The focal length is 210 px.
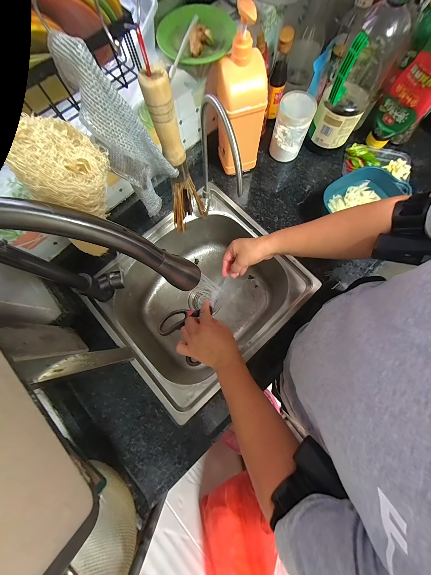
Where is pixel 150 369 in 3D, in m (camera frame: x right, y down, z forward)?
(-0.150, 0.189, 0.487)

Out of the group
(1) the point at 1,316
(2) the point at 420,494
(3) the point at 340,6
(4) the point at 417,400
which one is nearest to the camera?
(2) the point at 420,494

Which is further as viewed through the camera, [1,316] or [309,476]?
[1,316]

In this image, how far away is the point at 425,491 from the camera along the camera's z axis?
128mm

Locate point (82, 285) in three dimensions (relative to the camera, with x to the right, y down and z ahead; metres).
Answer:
(-0.274, -0.004, 0.433)

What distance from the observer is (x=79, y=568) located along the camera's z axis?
0.730ft

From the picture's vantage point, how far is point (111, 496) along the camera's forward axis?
0.29 meters

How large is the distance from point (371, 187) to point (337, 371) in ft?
1.64

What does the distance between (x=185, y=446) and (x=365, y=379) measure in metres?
0.41

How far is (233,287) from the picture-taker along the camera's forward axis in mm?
725

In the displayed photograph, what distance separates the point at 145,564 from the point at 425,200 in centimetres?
70.1

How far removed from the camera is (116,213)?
51.6cm

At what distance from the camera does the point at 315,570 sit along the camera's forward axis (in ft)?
0.62

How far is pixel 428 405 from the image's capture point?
0.15 metres

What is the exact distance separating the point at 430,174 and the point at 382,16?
39.9 cm

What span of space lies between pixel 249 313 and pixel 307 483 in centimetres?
46.4

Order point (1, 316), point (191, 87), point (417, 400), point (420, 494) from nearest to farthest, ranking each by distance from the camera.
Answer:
point (420, 494)
point (417, 400)
point (1, 316)
point (191, 87)

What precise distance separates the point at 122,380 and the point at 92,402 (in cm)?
7.6

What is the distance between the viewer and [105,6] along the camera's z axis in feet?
0.72

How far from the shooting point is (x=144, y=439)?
0.45 metres

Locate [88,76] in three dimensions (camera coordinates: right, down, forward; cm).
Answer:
(-9.9, -16.5, 16.4)

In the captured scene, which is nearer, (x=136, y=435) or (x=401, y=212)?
(x=401, y=212)

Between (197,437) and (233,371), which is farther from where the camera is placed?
(197,437)
